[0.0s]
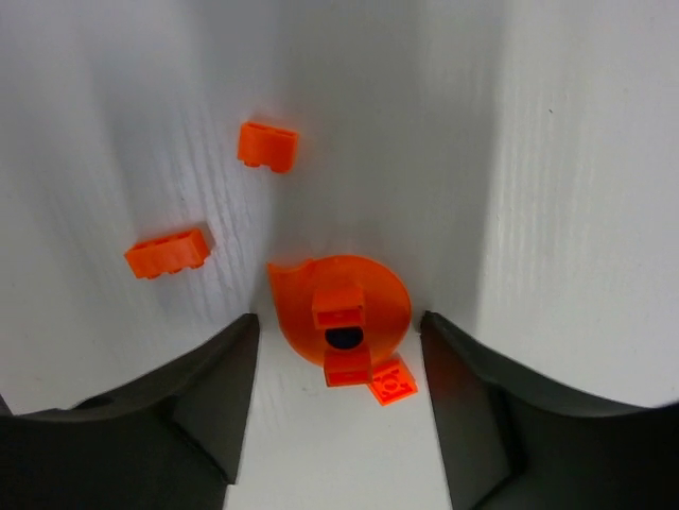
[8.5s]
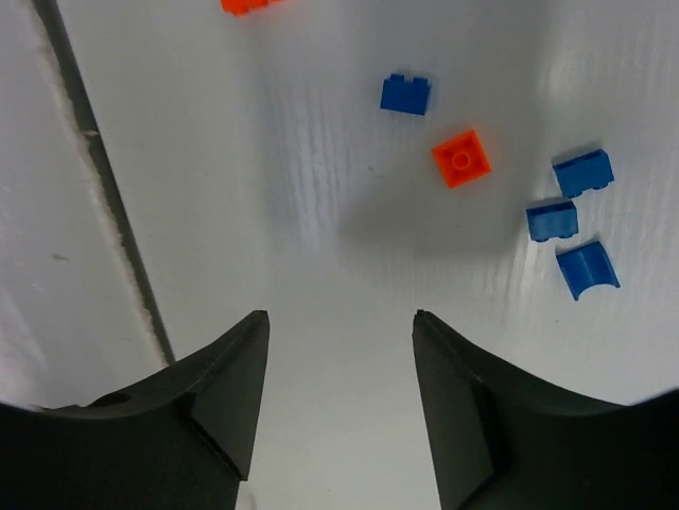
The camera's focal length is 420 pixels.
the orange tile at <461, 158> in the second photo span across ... 16 millimetres
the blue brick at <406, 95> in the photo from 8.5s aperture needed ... 16 millimetres
